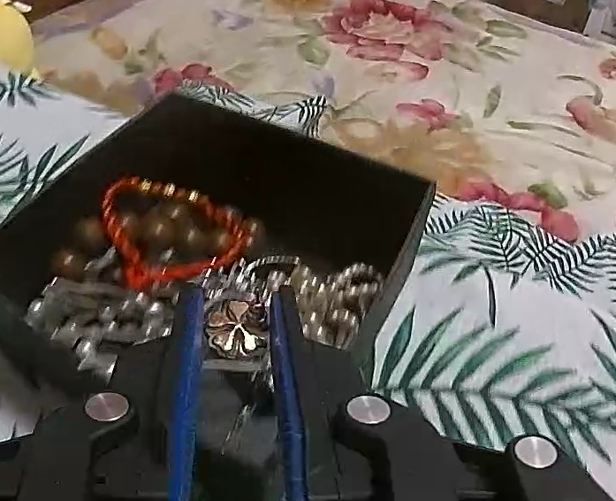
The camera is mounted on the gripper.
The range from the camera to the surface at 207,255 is 21.0 centimeters.
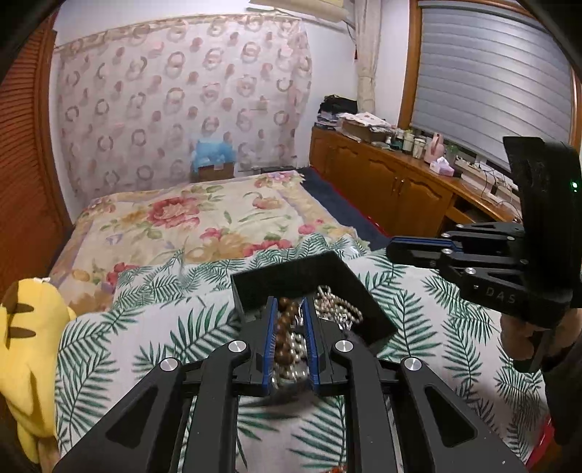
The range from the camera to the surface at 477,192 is 100.3 centimeters.
